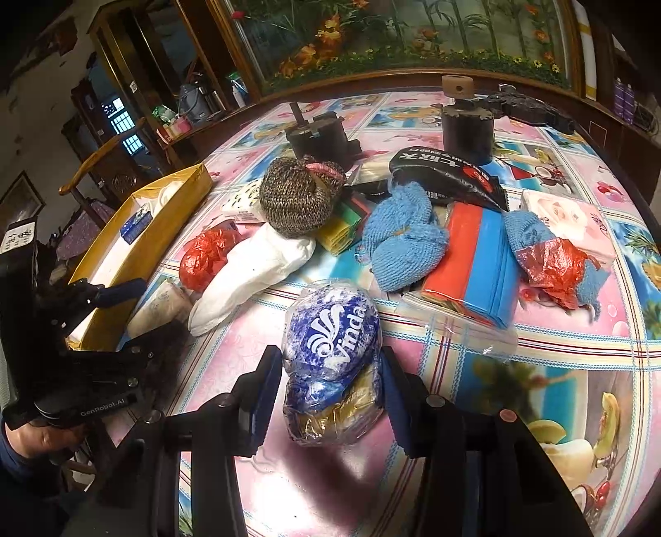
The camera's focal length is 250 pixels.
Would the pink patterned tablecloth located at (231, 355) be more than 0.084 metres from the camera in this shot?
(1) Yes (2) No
1
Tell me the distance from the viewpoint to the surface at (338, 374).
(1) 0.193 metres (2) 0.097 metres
2
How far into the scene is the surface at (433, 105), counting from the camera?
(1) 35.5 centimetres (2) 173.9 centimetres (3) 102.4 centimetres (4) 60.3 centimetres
1
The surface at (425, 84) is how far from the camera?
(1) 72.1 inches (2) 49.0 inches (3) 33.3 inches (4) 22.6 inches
3
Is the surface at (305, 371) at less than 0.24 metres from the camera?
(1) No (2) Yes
2
